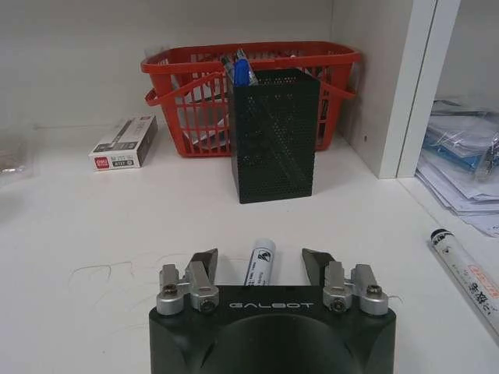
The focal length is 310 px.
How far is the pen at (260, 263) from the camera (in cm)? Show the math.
True span: about 1.6 cm
Endpoints: (249, 260), (272, 266)
Span in pixels = sqrt((272 - 249)^2 + (266 - 260)^2) = 24 px
Depth = focal length * true span / span in pixels = 310 * 1.6 / 24 = 20.7 cm
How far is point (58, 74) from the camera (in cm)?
48.3
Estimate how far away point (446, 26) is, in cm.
25.1
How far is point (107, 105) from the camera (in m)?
0.51
